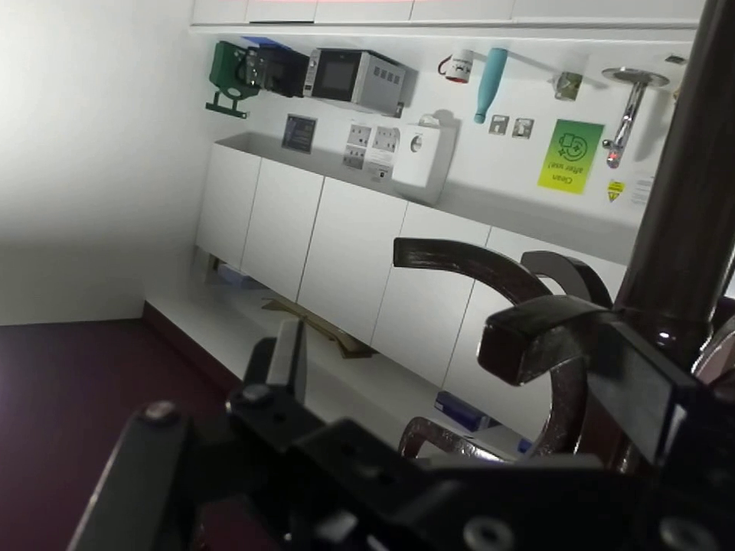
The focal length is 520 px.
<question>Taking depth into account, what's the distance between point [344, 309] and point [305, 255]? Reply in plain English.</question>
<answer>The real-world distance between point [344, 309] and point [305, 255] is approximately 0.41 metres.</answer>
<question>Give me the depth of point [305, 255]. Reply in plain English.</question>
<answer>From where the picture was taken, point [305, 255] is about 2.89 metres away.</answer>
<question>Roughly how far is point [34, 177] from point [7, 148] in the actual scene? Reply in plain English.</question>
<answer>Going straight from point [34, 177] to point [7, 148] covers 0.19 metres.</answer>
